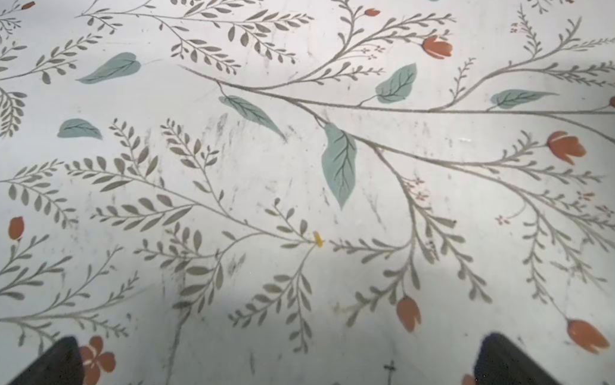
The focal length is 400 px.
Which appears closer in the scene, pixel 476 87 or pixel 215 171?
pixel 215 171

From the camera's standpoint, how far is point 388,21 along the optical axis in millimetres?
221

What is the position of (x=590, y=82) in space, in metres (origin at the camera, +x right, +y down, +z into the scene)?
(0.137, -0.051, 0.201)

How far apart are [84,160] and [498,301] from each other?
0.175 meters

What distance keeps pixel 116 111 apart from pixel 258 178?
0.081 m

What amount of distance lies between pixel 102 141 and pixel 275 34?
10.5 cm

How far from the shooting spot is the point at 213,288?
0.151m

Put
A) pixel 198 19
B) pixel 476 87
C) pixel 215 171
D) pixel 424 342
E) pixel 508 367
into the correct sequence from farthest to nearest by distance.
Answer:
pixel 198 19 → pixel 476 87 → pixel 215 171 → pixel 424 342 → pixel 508 367

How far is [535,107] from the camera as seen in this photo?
0.631 feet

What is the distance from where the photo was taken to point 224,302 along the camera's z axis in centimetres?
14.9

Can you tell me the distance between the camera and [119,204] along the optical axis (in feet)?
0.542

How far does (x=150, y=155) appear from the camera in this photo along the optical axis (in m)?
0.177

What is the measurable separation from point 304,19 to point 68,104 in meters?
0.134

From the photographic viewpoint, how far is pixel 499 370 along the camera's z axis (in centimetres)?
9.6

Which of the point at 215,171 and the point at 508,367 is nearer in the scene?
the point at 508,367

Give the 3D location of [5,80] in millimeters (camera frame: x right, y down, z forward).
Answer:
(-162, -56, 197)

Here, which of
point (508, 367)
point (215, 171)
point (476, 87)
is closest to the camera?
point (508, 367)

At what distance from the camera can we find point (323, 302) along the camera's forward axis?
15.0 centimetres

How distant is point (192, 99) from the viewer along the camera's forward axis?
193 millimetres

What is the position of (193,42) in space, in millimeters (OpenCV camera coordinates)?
(-64, -79, 213)

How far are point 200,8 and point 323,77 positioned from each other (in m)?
0.091

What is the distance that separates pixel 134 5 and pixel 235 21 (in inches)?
2.63

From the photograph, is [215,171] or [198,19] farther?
[198,19]
